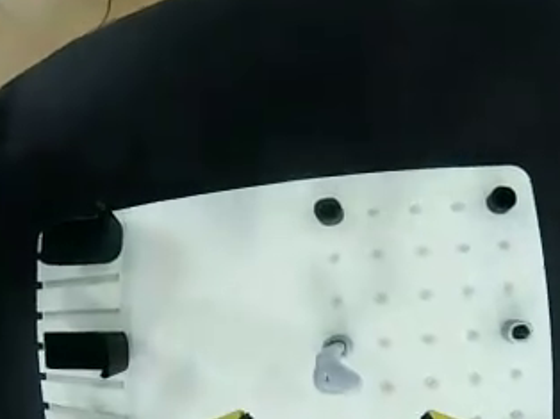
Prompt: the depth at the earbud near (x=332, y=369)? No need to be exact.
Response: 0.13 m

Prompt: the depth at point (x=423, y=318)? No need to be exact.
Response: 0.15 m

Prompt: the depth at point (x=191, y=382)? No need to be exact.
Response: 0.17 m

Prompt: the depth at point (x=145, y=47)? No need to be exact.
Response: 0.26 m

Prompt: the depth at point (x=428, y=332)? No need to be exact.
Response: 0.15 m

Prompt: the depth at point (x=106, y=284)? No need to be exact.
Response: 0.20 m

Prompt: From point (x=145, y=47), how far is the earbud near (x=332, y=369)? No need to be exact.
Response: 0.26 m

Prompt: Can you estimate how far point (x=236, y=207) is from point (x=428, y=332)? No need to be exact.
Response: 0.11 m

